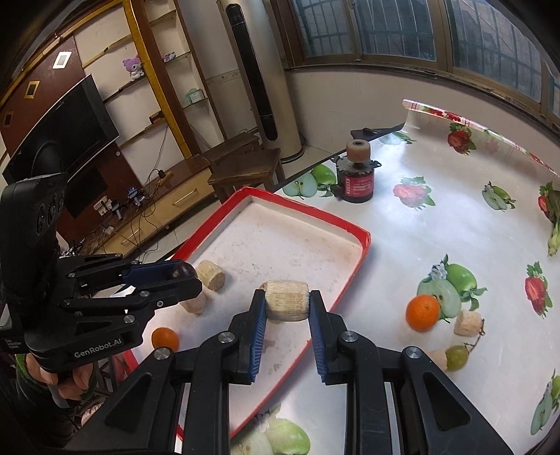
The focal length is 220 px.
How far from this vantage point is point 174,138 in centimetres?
163.5

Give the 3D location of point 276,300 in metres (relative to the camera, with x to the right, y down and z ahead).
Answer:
(-0.005, 0.032, 0.113)

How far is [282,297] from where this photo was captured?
4.46 inches

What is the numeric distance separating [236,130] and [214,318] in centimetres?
210.4

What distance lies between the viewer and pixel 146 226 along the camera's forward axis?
1486 mm

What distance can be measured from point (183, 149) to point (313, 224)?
1.93 m

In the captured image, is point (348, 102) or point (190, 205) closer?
point (348, 102)

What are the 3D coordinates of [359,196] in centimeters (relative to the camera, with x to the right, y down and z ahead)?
(11.0, -6.7, 30.3)

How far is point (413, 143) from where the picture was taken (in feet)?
1.28

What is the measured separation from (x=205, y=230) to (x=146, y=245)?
5.682 feet

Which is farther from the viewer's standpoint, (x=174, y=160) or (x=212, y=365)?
(x=174, y=160)

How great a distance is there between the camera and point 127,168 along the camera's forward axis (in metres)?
1.49

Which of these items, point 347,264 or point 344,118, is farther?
point 344,118

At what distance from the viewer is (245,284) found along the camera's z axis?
0.25 metres

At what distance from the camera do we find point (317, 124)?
1.79 meters

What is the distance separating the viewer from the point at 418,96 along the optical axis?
33.94 inches

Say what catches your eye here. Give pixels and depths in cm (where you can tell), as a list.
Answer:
- green grape (457, 356)
- tan cork-like cylinder (287, 300): 11.2 cm

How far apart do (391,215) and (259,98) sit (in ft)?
5.63
